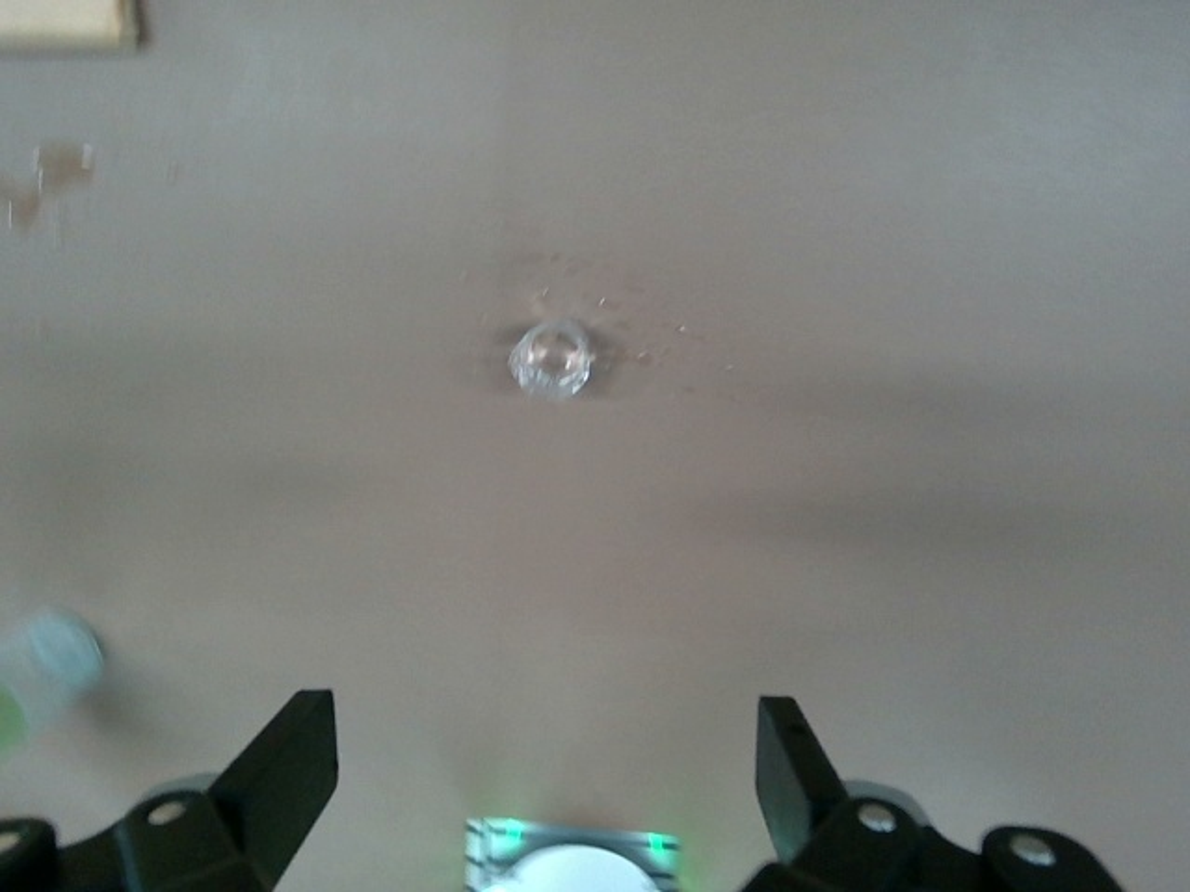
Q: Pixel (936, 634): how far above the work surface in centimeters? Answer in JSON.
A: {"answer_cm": 0.0}
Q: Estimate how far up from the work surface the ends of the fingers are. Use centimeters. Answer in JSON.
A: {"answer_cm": 38.4}
